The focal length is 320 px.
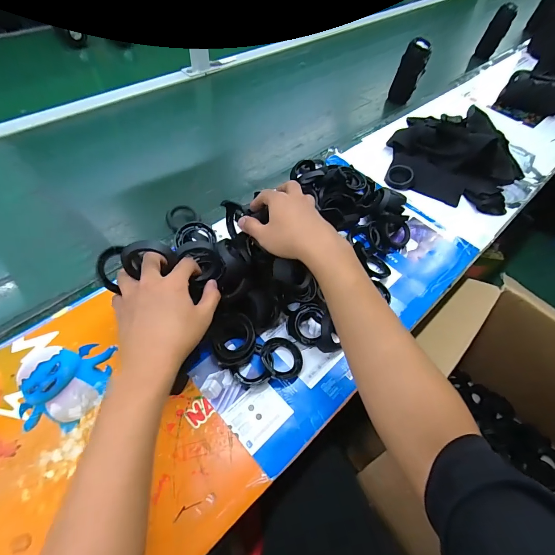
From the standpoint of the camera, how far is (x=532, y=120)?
0.957 metres

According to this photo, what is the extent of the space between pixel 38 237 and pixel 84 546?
19.21 inches

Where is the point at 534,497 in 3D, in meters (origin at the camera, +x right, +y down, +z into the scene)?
(0.197, 0.168, 0.244)

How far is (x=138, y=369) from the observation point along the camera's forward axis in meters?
0.289

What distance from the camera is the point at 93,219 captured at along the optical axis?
59.7cm

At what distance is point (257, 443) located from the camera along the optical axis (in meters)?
0.403

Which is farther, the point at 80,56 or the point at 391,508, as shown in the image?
the point at 80,56

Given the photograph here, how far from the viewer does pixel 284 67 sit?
3.403 feet

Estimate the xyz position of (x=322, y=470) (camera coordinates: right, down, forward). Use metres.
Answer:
(0.076, 0.324, 0.536)

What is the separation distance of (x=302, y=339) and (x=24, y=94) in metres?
1.164

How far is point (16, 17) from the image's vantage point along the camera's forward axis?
3.499ft

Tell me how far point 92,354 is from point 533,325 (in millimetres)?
842

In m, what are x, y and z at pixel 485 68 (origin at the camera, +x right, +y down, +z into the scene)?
(0.771, -0.776, 1.184)

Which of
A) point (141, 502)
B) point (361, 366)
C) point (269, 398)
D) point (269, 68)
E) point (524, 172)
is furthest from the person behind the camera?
point (269, 68)

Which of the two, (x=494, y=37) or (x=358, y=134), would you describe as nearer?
(x=358, y=134)

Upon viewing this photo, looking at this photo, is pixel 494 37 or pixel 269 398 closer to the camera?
pixel 269 398

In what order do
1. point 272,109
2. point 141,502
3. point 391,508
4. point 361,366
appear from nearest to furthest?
point 141,502
point 361,366
point 391,508
point 272,109

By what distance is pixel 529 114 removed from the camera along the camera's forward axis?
962 millimetres

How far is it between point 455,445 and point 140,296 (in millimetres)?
338

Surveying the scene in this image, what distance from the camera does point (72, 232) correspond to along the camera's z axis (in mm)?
568

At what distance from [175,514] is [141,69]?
1.295 m

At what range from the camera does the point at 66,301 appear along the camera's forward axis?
48.9 centimetres

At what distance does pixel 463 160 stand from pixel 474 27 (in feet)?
6.962
